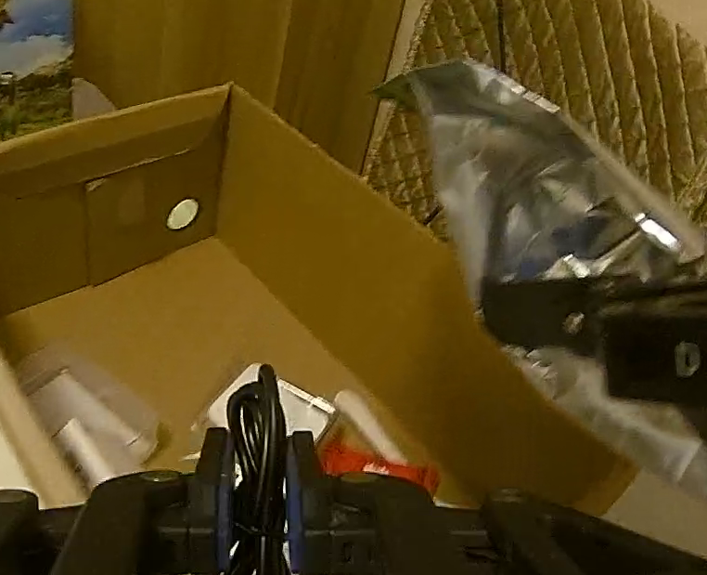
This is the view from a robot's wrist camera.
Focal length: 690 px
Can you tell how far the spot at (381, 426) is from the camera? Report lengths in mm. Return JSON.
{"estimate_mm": 426}
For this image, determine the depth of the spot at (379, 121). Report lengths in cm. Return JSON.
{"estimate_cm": 102.6}
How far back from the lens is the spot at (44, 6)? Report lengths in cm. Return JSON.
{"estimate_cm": 45.0}
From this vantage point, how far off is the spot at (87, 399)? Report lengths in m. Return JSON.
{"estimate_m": 0.384}
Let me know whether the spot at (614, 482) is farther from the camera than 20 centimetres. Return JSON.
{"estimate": true}
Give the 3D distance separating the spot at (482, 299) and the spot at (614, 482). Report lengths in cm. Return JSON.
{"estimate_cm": 13.8}
